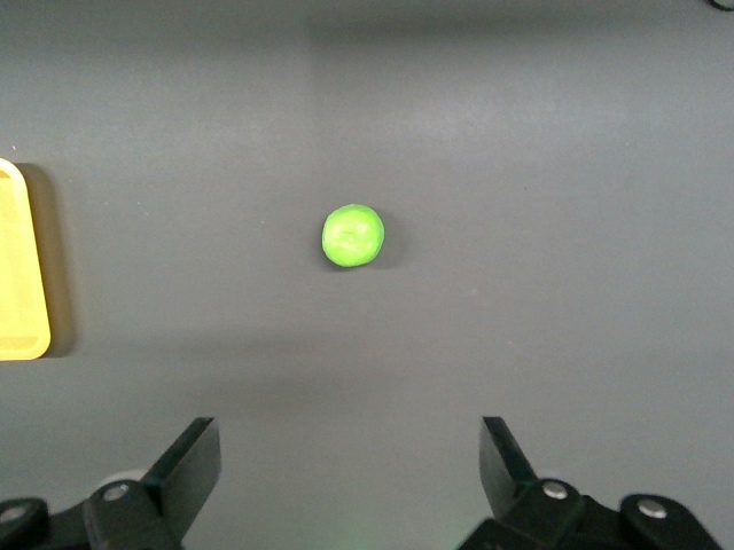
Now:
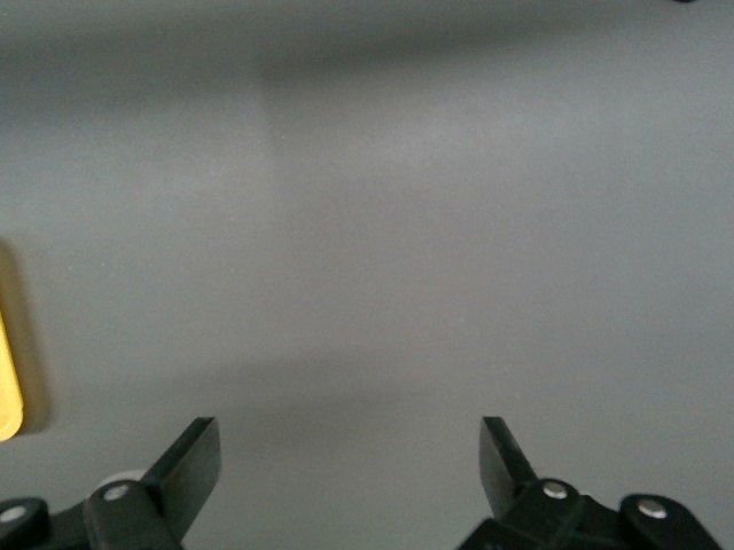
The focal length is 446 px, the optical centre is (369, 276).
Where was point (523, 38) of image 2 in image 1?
[566, 28]
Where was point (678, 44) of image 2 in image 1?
[712, 50]
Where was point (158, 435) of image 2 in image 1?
[176, 371]
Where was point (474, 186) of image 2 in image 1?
[501, 166]
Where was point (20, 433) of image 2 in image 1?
[45, 355]
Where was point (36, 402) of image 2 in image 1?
[62, 328]
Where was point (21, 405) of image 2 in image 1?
[49, 329]
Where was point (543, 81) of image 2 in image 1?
[579, 72]
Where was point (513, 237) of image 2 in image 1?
[531, 219]
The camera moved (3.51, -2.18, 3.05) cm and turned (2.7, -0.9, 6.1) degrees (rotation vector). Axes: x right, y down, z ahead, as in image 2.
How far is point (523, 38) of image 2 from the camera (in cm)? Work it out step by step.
Match in image 1: (566, 28)
Lens distortion: small
With the camera's turn undone = (566, 28) rotated by (-2.7, 0.9, -6.1) degrees = (543, 34)
Shift in x = 543 - 523 = 20 px
Pixels from centre = 543 - 369 = 174 px
Depth = (focal length · move right - pixels from centre · move ahead) / shift = (446 · 3.51 - 174 · 3.05) / 20 = (1565.46 - 530.7) / 20 = 1034.76 / 20 = 51.7 cm
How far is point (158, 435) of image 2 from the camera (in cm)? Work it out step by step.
Match in image 1: (176, 371)
Lens distortion: small
With the camera's turn undone = (176, 371) rotated by (-2.7, 0.9, -6.1) degrees = (194, 412)
Shift in x = 194 - 158 = 36 px
Pixels from centre = 194 - 369 = -175 px
Depth = (focal length · move right - pixels from centre · move ahead) / shift = (446 · 3.51 - (-175) · 3.05) / 36 = (1565.46 - (-533.75)) / 36 = 2099.21 / 36 = 58.3 cm
